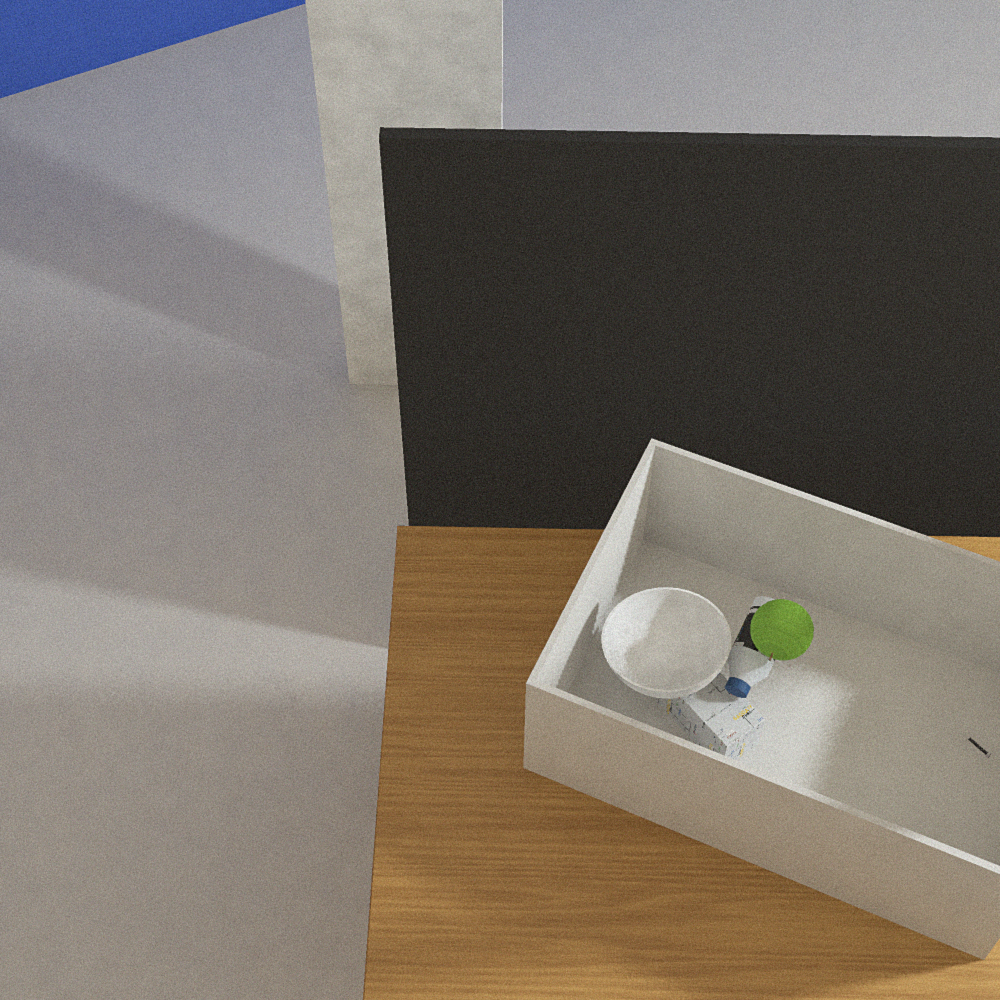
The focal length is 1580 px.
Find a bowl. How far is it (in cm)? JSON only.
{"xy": [666, 642], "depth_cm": 204.6}
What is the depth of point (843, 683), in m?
2.094
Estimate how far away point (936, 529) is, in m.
2.611
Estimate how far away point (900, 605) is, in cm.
208.6
